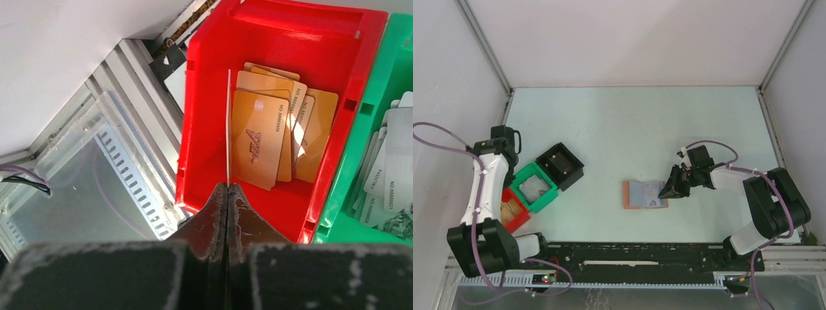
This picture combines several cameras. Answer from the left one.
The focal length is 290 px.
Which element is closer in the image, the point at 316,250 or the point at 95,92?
the point at 316,250

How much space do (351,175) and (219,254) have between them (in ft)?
0.488

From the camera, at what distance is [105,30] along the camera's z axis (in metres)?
0.300

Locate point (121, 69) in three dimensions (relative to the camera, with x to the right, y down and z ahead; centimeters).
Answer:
(-9.7, -10.0, 34.9)

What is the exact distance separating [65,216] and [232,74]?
392 mm

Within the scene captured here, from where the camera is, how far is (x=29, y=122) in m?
0.415

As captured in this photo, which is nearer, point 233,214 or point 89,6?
point 233,214

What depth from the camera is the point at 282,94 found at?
0.828 feet

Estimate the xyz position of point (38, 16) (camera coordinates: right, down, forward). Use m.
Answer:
(-0.128, -0.106, 0.234)

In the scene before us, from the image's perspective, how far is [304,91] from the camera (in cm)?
24.2

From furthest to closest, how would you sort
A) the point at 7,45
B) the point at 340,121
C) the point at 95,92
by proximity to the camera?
the point at 95,92 → the point at 7,45 → the point at 340,121

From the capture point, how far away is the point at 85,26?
0.276 metres

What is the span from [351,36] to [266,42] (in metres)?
0.084

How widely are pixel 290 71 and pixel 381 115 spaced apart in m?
0.084

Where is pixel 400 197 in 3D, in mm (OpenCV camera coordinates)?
(155, 34, 220)

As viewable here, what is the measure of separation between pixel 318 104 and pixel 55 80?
0.285 meters

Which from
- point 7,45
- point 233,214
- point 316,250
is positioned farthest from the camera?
point 7,45

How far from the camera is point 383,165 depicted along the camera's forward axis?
0.717 feet

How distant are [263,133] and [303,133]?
3.7cm

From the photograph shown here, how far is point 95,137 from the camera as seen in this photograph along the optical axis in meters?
0.408

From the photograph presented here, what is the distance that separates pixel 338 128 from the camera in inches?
6.90

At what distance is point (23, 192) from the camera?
54.4cm

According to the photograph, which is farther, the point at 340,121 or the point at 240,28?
the point at 240,28
